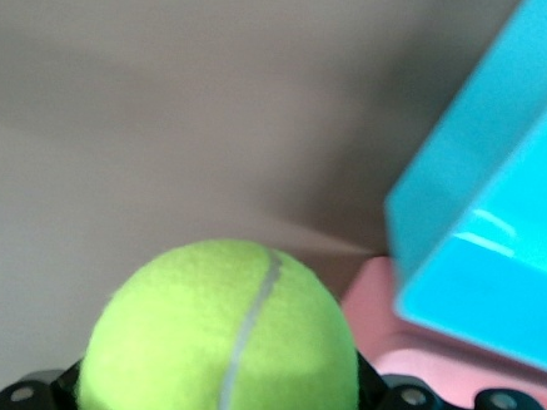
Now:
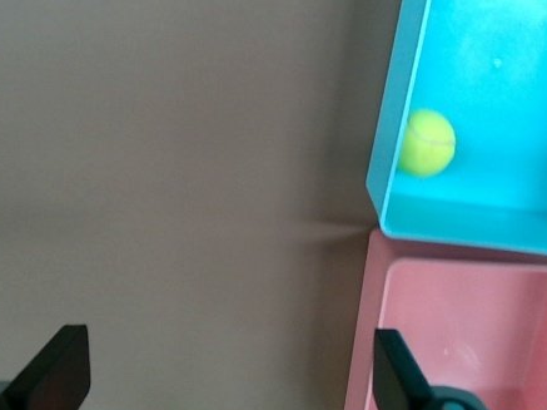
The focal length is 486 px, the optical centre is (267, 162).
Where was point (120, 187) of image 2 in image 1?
[14, 100]
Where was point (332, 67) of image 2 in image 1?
[395, 18]
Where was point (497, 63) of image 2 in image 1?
out of view
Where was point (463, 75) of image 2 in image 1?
out of view
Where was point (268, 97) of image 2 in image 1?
[278, 33]
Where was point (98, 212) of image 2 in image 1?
out of view
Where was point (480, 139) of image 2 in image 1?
out of view
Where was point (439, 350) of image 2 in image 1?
hidden
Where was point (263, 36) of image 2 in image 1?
out of view
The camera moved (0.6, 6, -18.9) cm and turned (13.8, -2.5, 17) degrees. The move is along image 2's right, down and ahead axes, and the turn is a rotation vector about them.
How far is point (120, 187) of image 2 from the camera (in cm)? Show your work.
In image 1: (14, 100)
Lens distortion: small
Without the rotation = (14, 100) rotated by (-13.8, 2.5, -17) degrees = (47, 289)
Parallax in y = 289 - 187 = 102 px
Pixels from centre = 289 - 162 = 127 px
Depth = (focal length * move down - pixels from centre * move ahead) / parallax = (486 * 6 - 127 * (-18.9)) / 102 = (2916 - (-2400.3)) / 102 = 5316.3 / 102 = 52.1 cm
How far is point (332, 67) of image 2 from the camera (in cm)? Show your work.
In image 1: (395, 18)
Lens distortion: small
Without the rotation = (395, 18) rotated by (-13.8, 2.5, -17) degrees = (382, 104)
Parallax in x = 382 - 332 = 50 px
Pixels from centre = 382 - 267 = 115 px
Depth = (focal length * move right - pixels from centre * move ahead) / parallax = (486 * 0.6 - 115 * (-18.9)) / 50 = (291.6 - (-2173.5)) / 50 = 2465.1 / 50 = 49.3 cm
